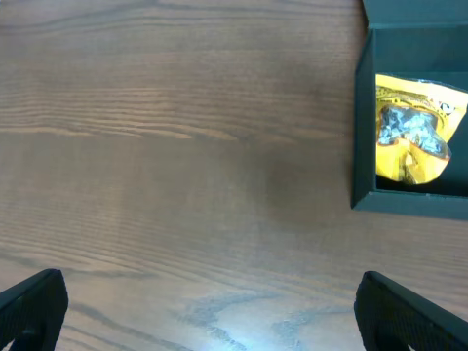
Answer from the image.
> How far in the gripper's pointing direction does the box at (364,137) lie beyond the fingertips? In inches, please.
Looks like 9.8 in.
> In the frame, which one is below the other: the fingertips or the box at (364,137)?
The fingertips appear below the box at (364,137) in the frame.
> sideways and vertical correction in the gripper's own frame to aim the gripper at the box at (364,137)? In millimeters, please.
To line the gripper up with the box at (364,137) in its own frame, it should move 166 mm to the right and 39 mm down.
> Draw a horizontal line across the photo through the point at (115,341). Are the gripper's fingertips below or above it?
In the photo, the gripper's fingertips are above the point at (115,341).
